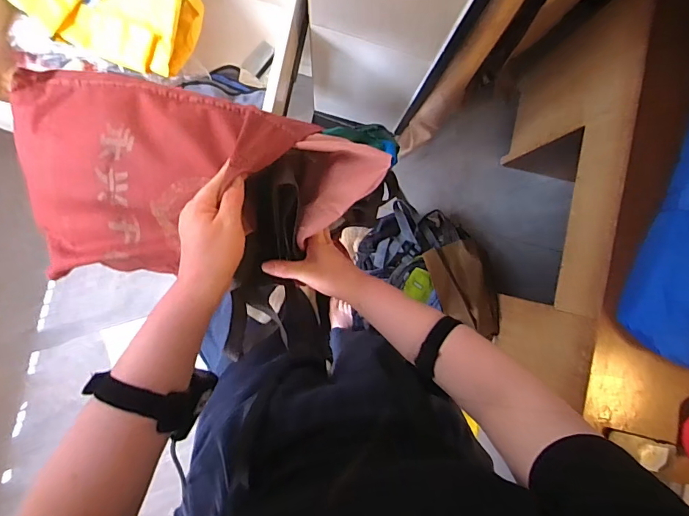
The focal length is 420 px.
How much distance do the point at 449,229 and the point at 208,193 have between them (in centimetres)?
106.3

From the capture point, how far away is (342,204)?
1.712 ft

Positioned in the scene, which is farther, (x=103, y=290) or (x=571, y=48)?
(x=103, y=290)

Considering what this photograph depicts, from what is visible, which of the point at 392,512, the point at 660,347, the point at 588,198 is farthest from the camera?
the point at 588,198

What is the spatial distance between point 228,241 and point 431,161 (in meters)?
1.39

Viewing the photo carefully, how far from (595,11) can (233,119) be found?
104.9 centimetres

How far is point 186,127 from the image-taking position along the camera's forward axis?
52.0 centimetres

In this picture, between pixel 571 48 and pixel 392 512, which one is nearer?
pixel 392 512

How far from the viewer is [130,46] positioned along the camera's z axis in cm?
88.8

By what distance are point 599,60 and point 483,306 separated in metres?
0.74

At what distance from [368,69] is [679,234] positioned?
0.80m

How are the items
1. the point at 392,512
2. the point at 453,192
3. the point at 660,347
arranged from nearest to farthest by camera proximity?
the point at 392,512, the point at 660,347, the point at 453,192

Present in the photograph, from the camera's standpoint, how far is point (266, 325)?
0.62 metres

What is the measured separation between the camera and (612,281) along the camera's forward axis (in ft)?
2.70

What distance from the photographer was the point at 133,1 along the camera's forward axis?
2.954ft

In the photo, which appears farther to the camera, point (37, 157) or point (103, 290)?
point (103, 290)

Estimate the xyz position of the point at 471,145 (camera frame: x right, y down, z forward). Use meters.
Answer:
(0.482, -0.426, 1.558)

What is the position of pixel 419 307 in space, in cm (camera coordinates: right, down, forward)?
(9.2, 6.0, 50.9)

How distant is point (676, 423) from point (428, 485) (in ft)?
2.32

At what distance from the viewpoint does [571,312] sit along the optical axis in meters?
0.90

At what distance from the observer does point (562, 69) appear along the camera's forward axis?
115.8 centimetres

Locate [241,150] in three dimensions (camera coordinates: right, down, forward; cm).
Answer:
(-10.9, -11.7, 47.1)

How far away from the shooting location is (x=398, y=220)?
53.72 inches
